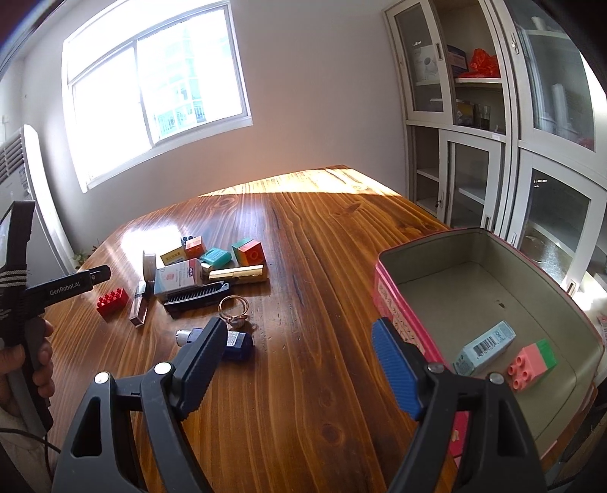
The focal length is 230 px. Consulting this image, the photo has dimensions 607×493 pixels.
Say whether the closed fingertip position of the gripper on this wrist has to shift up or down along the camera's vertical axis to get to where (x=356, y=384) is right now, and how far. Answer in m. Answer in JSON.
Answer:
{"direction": "down", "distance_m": 0.070}

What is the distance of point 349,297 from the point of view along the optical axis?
0.27m

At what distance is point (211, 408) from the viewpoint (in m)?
0.17

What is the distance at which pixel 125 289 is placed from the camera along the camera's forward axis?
1.183 feet

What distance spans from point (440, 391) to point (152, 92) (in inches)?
69.27

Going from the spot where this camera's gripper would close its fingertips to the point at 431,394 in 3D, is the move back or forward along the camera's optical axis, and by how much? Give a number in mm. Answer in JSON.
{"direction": "back", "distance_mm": 69}

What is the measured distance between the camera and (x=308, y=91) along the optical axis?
109.3 centimetres

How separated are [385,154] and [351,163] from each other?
0.812ft

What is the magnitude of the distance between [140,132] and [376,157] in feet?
5.12

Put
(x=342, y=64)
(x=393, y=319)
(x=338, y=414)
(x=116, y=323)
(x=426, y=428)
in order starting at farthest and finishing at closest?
(x=342, y=64) > (x=116, y=323) > (x=393, y=319) > (x=338, y=414) > (x=426, y=428)

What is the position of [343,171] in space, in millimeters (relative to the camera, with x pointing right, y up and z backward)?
(156, 303, -756)

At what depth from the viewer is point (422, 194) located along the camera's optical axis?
1.47 m

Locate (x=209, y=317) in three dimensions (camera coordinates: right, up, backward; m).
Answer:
(-0.111, -0.073, -0.272)

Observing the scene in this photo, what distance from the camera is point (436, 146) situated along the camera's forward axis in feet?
4.14

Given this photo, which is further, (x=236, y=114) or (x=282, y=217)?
(x=236, y=114)

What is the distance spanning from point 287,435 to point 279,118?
4.555 ft

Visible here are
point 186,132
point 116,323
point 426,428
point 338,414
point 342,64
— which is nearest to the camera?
point 426,428

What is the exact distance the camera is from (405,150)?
4.351 ft

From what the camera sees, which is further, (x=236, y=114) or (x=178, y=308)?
(x=236, y=114)

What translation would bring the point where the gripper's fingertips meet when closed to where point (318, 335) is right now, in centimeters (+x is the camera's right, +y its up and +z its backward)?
(1.9, -4.1, -9.9)

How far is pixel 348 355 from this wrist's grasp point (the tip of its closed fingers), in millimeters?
100

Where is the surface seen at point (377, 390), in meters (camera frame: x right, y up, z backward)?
(0.066, -0.110, -0.166)

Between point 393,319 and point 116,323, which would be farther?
point 116,323

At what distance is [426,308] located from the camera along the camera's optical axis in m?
0.22

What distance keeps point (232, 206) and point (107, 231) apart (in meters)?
1.40

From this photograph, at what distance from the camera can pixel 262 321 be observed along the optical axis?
257mm

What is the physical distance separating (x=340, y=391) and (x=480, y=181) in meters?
1.18
